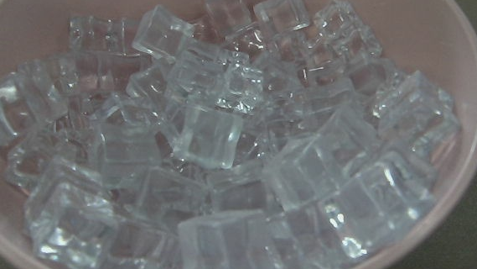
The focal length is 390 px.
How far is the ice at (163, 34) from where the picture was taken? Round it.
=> That's 8in.
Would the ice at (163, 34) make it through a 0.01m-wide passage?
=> No.
